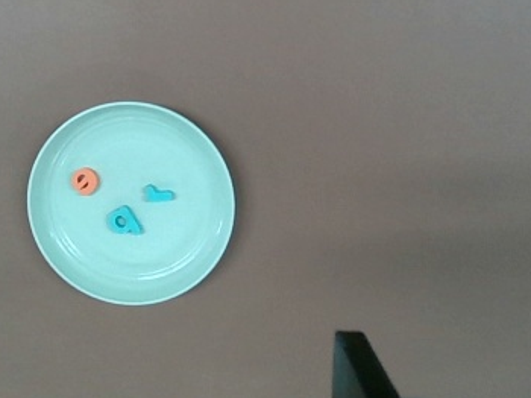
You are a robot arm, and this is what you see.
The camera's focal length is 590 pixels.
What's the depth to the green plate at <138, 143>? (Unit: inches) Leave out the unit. 22.4
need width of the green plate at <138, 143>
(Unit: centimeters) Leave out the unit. 19.8
